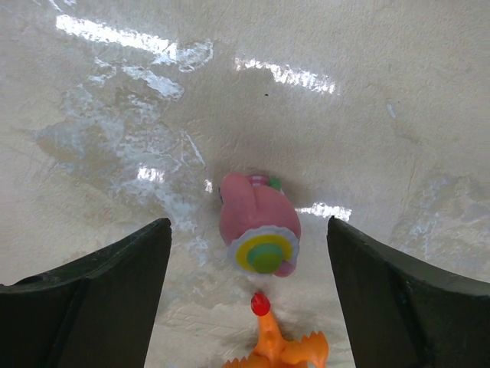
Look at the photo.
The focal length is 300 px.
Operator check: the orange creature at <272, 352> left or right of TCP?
right
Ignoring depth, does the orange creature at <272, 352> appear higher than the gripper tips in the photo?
no
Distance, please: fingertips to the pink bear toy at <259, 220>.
2 centimeters
